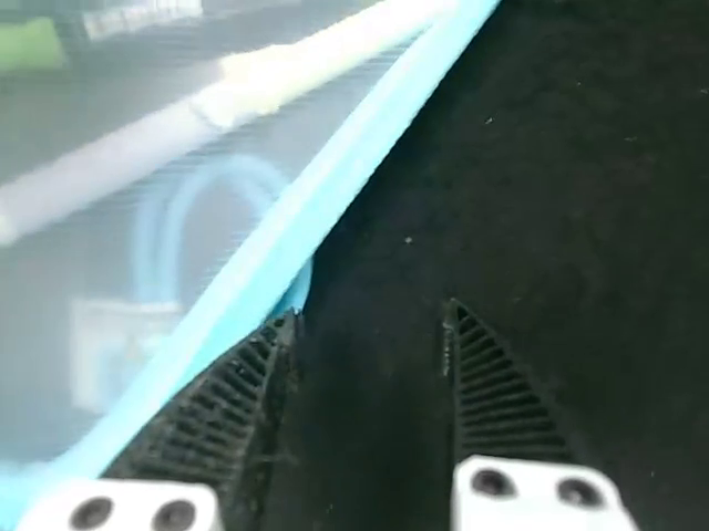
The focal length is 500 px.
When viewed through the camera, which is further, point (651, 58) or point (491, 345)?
point (651, 58)

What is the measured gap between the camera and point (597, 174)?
168 millimetres

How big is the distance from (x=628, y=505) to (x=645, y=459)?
1.6cm

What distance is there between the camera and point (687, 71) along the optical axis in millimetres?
175

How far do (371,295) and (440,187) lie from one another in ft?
0.14

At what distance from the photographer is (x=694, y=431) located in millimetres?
169

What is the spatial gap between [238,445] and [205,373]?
0.065 ft

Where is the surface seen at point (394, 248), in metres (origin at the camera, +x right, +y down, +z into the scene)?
(0.015, -0.003, 0.157)

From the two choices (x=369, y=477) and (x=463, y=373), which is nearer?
(x=463, y=373)

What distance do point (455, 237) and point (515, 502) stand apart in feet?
0.31

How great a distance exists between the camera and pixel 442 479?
154 mm

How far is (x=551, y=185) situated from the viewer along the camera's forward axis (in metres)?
0.17

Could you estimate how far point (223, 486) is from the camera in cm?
8.4

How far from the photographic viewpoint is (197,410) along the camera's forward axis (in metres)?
0.10

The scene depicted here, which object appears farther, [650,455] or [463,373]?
[650,455]

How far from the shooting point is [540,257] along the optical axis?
163 millimetres

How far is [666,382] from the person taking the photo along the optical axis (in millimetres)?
168

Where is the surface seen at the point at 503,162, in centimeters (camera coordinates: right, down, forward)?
(5.0, -3.2, 16.4)

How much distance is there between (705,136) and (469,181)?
0.281 ft

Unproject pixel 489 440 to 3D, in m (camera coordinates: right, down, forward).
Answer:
(0.025, 0.032, 0.088)

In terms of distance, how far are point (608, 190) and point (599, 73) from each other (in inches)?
1.59
